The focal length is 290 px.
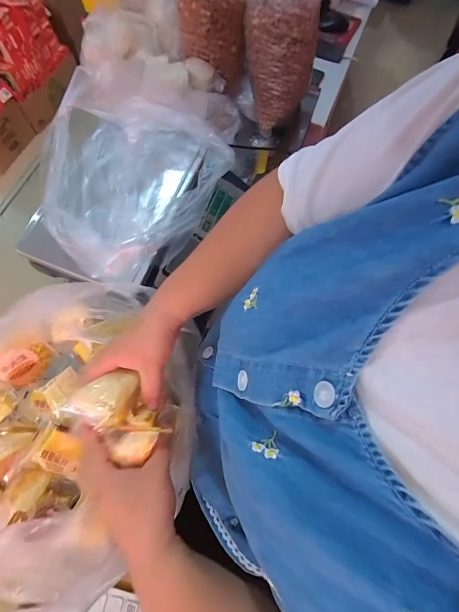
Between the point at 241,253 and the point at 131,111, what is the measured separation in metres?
0.381

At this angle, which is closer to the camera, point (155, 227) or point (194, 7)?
point (155, 227)

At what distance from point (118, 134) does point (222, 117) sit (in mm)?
264

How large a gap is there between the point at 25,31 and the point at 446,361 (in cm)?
239.2

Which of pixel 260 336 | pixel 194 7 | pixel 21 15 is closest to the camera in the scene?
pixel 260 336

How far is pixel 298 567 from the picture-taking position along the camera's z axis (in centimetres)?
18.1

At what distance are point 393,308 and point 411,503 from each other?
0.102 m

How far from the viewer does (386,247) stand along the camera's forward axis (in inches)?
7.55

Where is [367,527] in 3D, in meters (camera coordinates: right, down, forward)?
(0.074, 0.119, 0.166)

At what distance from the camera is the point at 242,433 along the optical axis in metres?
0.238

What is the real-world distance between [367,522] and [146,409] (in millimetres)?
241

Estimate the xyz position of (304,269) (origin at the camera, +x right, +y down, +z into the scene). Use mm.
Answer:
(61, -30, 242)

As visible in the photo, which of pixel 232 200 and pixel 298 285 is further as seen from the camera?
pixel 232 200

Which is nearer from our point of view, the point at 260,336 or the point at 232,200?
the point at 260,336

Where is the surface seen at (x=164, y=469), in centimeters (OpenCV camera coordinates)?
(-7.0, 17.4, 31.8)

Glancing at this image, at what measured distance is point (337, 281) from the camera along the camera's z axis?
206 millimetres

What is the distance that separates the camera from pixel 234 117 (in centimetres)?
66.5

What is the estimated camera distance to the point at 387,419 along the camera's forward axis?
182 mm

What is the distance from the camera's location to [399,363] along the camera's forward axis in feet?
0.599

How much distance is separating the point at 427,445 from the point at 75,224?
50.8cm

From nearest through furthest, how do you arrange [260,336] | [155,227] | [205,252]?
[260,336] → [205,252] → [155,227]

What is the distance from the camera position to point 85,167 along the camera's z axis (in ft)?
1.755

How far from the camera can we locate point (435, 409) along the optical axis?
163mm
